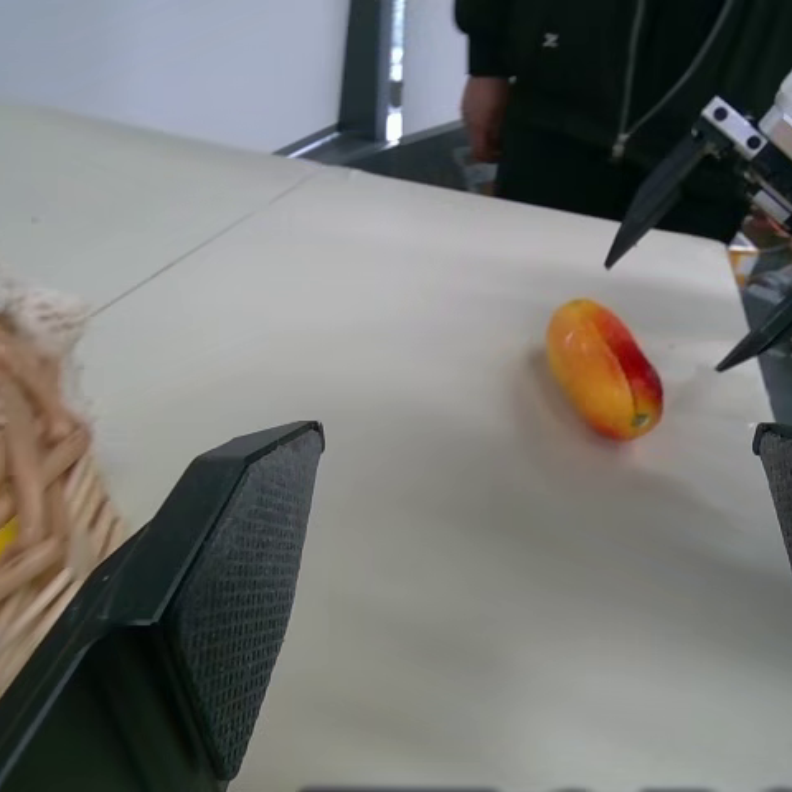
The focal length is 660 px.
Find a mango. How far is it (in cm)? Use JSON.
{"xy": [608, 368], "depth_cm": 30.7}
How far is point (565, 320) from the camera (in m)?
0.346
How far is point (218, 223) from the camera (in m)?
0.502
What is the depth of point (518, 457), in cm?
31.3
